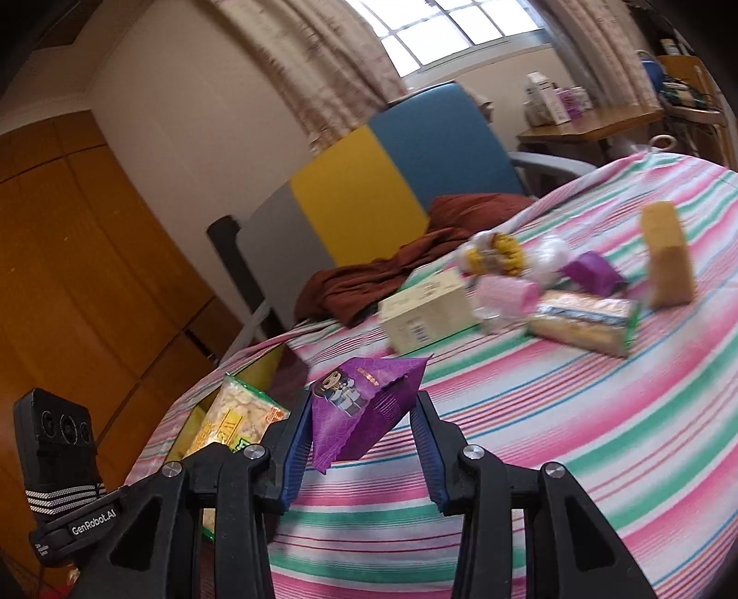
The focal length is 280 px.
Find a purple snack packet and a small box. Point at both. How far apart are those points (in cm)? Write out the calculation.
Purple snack packet: pixel (362, 398), depth ≈ 9.7 cm
Small box: pixel (431, 310), depth ≈ 28.3 cm
Difference across the image ≈ 8.0 cm
Depth difference = 28.3 - 9.7 = 18.6 cm
Distance = √(difference across the image² + depth difference²) = √(8.0² + 18.6²) = 20.2 cm
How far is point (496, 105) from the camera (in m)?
0.877
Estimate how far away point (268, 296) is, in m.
1.202
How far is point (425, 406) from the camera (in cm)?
10.2
